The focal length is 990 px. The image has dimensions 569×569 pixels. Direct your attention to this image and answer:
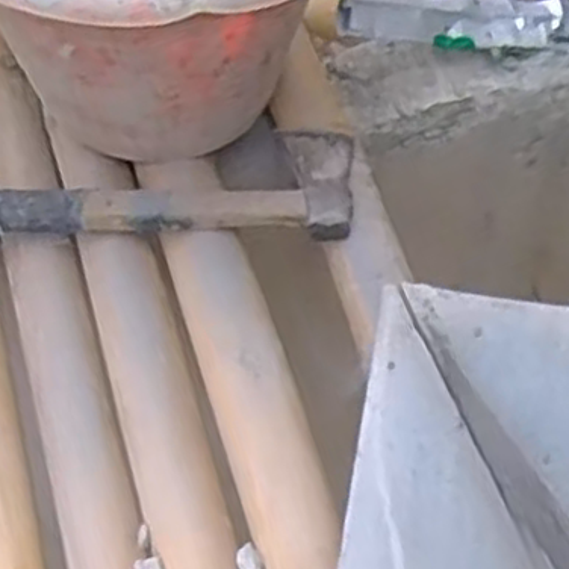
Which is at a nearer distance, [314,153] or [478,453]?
[478,453]

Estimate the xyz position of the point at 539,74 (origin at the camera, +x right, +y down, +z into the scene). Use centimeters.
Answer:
(22.2, -18.2, 86.9)

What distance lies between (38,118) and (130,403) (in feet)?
0.892

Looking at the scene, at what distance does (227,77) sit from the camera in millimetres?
693

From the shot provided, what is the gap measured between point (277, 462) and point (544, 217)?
0.507m

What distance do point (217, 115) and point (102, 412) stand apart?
230mm

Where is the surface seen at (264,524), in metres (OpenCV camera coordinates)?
(-0.013, 0.155, 0.632)

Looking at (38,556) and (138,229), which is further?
(138,229)

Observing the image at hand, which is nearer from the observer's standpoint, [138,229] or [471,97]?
[138,229]

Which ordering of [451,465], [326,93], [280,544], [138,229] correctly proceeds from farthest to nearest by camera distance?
[326,93], [138,229], [280,544], [451,465]

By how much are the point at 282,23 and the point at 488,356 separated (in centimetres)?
27.6

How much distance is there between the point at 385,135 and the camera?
33.12 inches

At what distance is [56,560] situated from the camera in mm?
644

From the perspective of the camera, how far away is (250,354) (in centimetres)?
67.9

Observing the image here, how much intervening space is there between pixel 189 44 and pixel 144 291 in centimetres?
17.4

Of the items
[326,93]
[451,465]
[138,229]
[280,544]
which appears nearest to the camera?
[451,465]

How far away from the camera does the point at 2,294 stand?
0.737 metres

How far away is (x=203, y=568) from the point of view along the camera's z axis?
0.613m

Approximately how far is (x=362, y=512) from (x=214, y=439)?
164 millimetres

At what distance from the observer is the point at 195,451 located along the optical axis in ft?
2.166

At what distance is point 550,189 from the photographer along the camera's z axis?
1002 millimetres

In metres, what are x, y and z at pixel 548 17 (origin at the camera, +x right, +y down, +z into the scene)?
(0.230, -0.232, 0.870)

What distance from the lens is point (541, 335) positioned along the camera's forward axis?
1.883 feet
